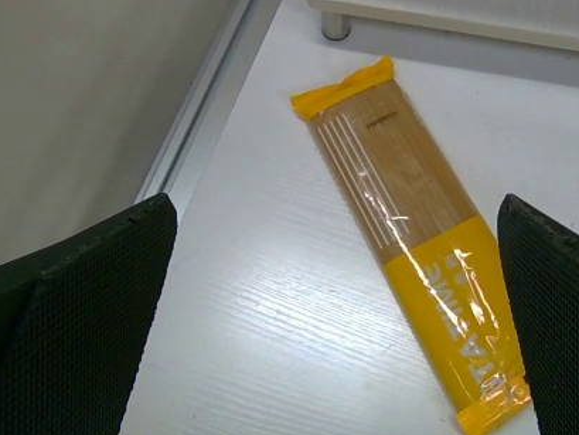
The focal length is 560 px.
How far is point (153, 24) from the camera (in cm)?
43.9
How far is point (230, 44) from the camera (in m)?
0.51
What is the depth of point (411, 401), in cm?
37.4
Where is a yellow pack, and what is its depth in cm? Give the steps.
Pixel: (412, 234)
Opposite edges: (344, 77), (519, 413)
Apparent size = √((519 − 344)² + (413 − 77)²) = 379 px
Physical size ≈ 27.1 cm
Depth = focal length × physical size ÷ apparent size = 560 × 27.1 ÷ 379 = 40.0 cm
